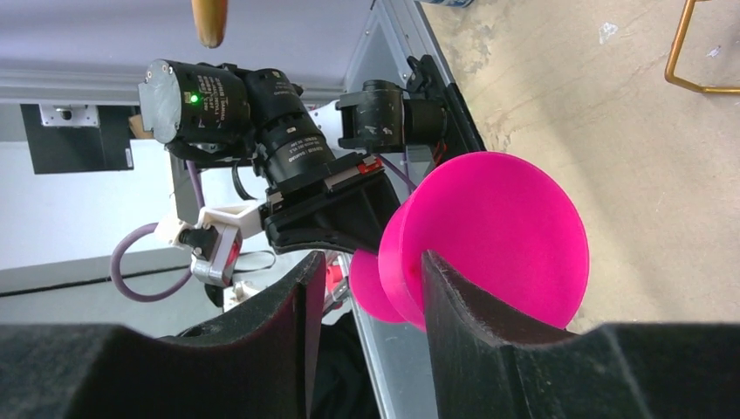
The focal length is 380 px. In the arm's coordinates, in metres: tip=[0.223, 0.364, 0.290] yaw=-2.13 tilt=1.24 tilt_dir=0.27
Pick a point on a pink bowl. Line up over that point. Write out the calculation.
Pink bowl: pixel (486, 213)
Spot straight below the gripper: (726, 203)
Error right in the picture: about 0.007 m, after correcting for the viewing angle (in raw pixels, the point is left of the landing spot)
Error up in the picture: about 0.014 m, after correcting for the viewing angle (in raw pixels, the point is below the landing spot)
Picture right, in the arm's axes = (cos(yaw), sin(yaw)) = (cos(-2.13), sin(-2.13)) = (-0.531, -0.848)
Picture up, in the arm's axes = (-sin(yaw), cos(yaw)) = (0.848, -0.531)
Move = error right * picture right + error up * picture up = 0.007 * (-0.531, -0.848) + 0.014 * (0.848, -0.531) = (0.008, -0.013) m
Goal = tip + move = (0.223, 0.364) + (0.008, -0.013) = (0.231, 0.351) m
Distance to move = sqrt(0.008^2 + (-0.013)^2) = 0.015 m
Lined up to begin with (within 0.02 m)? 0.015 < 0.02, so yes
